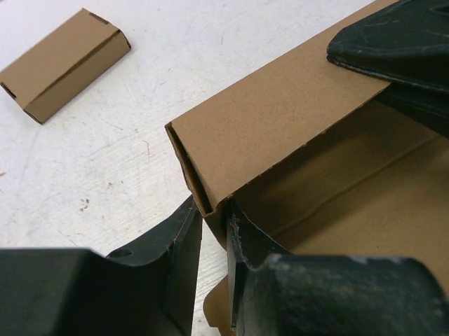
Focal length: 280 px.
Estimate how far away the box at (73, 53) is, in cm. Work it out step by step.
Physical size ~ 12.7 cm
Opposite edges: (16, 102), (109, 24)
Apparent size = sqrt((109 - 16)**2 + (102 - 24)**2) = 121 px
Distance = focal length * physical size / apparent size = 280 * 12.7 / 121 = 29.4 cm
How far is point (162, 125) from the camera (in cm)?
25.8
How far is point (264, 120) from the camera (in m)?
0.11
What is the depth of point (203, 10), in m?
0.33
